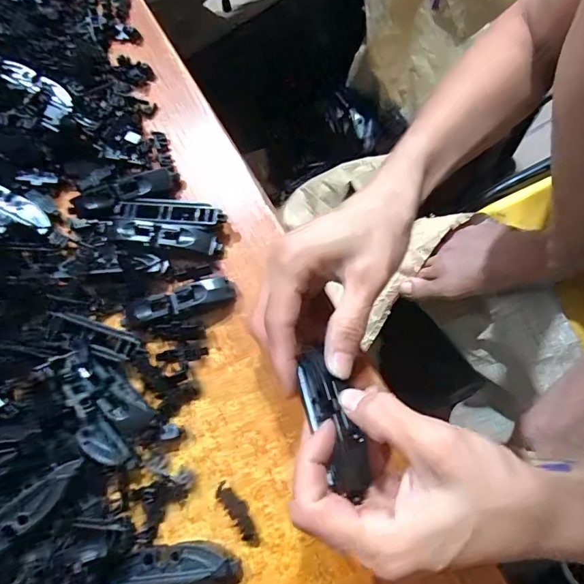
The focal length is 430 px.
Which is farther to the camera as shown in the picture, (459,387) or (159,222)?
(459,387)

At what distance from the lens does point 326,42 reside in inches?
30.95

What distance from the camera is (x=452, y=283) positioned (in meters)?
0.448

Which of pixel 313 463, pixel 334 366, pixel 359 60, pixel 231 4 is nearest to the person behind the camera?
pixel 313 463

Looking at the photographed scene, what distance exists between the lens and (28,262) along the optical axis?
1.034ft

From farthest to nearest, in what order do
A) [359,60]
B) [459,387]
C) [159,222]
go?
[359,60], [459,387], [159,222]

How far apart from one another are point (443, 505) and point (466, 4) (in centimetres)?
76.0

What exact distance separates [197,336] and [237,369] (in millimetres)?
36

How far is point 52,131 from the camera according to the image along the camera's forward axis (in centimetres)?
32.5

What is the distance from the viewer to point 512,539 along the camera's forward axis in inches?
6.62

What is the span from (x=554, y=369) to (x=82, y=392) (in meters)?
0.428

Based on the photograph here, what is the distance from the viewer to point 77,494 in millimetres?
271

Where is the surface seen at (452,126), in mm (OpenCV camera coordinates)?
(104, -107, 265)

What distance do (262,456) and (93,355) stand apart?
12.7 cm

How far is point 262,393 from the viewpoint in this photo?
0.279 meters

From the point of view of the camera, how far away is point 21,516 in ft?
0.833

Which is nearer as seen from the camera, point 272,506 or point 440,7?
point 272,506

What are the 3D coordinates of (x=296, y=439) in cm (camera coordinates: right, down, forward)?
(0.3, 9.1, 26.9)

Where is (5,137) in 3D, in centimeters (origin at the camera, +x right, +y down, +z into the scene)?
(-21.2, -11.5, 32.6)

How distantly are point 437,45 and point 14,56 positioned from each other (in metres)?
0.705

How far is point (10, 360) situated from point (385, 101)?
77.9 centimetres

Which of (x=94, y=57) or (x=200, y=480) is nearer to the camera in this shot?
(x=200, y=480)

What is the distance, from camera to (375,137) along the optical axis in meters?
0.855
